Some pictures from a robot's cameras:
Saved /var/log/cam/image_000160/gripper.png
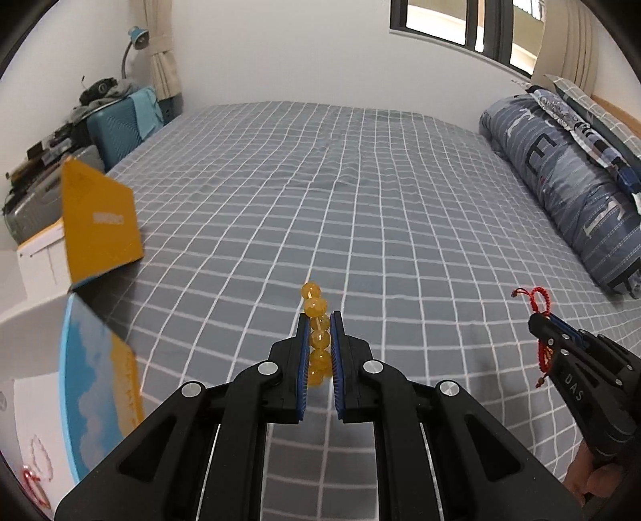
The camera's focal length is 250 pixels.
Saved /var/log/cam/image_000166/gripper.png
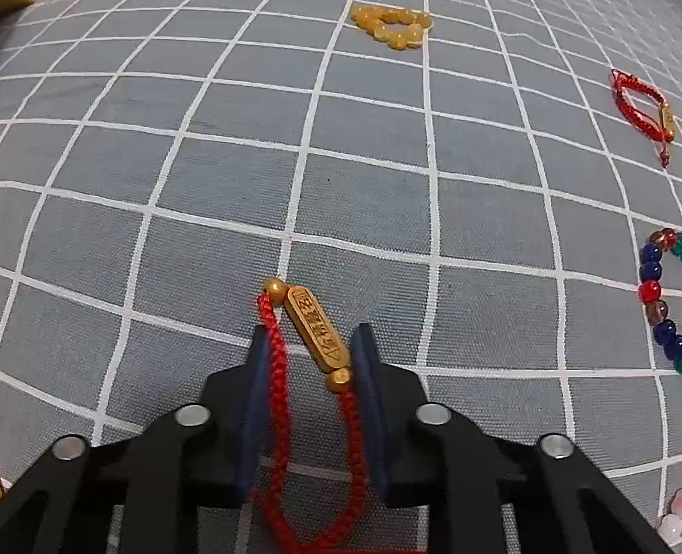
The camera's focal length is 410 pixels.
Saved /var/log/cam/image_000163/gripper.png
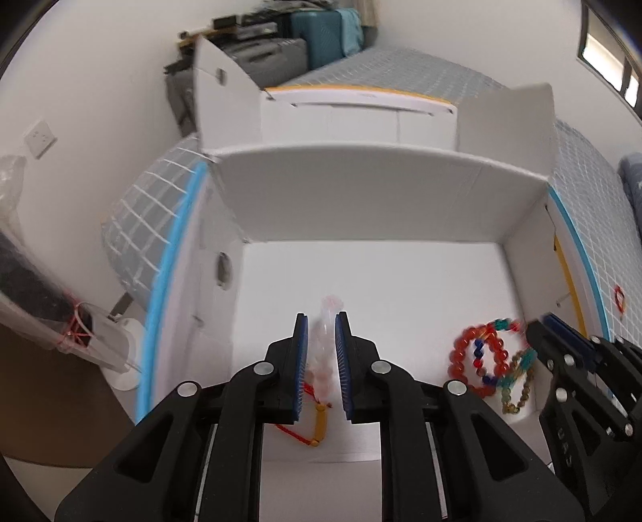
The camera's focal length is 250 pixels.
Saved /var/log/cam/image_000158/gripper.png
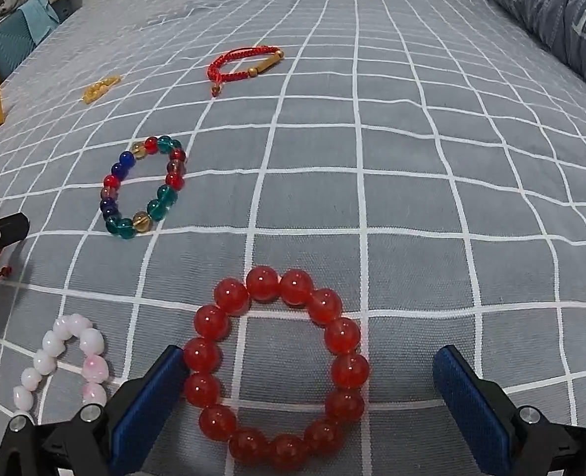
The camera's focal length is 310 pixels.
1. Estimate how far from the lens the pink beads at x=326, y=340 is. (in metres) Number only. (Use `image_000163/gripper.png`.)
0.214
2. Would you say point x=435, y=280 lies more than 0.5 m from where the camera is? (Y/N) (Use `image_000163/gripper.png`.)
N
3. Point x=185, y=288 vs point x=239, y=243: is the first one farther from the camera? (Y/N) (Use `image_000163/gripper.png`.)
N
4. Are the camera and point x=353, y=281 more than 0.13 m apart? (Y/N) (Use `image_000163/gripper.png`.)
Y
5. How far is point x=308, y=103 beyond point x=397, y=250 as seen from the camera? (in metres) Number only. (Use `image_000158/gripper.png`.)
0.063
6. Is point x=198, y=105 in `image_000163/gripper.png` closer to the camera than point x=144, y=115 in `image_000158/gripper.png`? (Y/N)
Y
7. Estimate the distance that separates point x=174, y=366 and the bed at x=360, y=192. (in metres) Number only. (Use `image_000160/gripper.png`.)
0.453
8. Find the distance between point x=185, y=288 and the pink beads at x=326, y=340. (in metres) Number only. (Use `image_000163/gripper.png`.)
0.130
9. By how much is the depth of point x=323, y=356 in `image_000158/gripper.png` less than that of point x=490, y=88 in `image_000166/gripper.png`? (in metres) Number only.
0.078
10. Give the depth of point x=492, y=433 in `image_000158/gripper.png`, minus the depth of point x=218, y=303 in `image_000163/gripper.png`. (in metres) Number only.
-0.139
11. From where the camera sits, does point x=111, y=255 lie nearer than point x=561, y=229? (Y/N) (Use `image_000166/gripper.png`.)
Y
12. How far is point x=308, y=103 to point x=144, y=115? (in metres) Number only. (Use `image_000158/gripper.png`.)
0.125
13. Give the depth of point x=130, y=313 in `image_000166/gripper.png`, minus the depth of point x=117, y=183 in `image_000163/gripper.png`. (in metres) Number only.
-0.464
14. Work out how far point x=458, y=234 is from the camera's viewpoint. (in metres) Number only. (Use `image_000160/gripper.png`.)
0.414
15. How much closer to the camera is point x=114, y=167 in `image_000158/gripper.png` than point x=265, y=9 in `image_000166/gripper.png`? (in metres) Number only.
0.039
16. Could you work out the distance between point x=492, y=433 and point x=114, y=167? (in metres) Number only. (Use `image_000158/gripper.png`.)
0.218
